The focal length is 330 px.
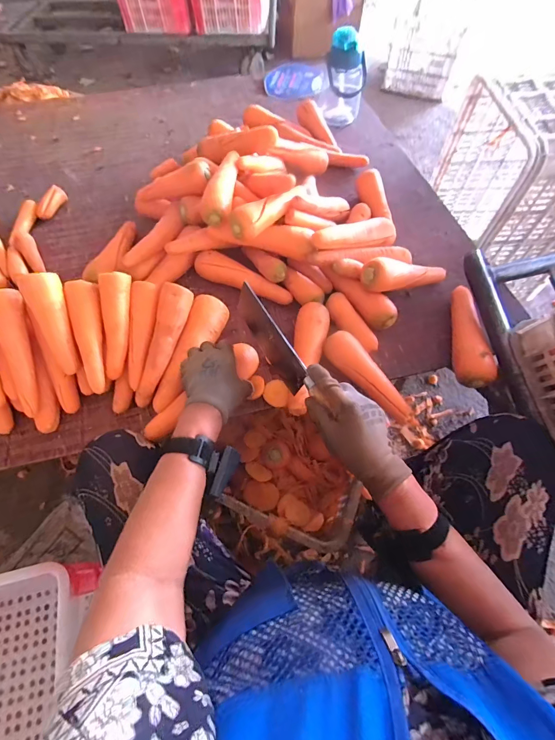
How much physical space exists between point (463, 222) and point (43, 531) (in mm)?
1523

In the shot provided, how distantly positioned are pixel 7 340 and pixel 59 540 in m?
0.522

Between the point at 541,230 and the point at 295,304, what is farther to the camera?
the point at 541,230

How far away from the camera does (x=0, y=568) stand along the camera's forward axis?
0.739 metres

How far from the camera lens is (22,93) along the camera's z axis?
1089 millimetres

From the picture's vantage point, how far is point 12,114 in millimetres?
979

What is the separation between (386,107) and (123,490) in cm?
190.6

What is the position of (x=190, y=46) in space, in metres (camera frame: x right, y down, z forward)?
(-0.446, -1.662, 1.725)

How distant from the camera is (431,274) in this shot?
638 millimetres

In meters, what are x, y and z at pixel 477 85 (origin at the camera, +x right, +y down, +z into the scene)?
(0.467, -0.664, 0.792)

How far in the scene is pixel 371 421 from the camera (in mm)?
400

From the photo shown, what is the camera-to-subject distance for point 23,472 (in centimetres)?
82.9

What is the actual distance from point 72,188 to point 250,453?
785 millimetres

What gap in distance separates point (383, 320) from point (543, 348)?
0.776 feet

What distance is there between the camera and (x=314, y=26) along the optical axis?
1.767 metres

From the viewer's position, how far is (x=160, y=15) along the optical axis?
150.8cm

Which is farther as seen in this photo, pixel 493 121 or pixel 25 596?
pixel 493 121

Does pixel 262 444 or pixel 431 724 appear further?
pixel 262 444

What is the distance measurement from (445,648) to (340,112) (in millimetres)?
1196

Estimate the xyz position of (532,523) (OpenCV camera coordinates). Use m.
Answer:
(0.306, 0.184, 0.402)

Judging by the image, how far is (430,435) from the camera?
2.887 feet

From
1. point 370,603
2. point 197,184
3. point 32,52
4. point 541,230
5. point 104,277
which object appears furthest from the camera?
point 32,52

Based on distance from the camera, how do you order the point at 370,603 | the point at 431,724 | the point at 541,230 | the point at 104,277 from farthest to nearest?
1. the point at 541,230
2. the point at 104,277
3. the point at 370,603
4. the point at 431,724
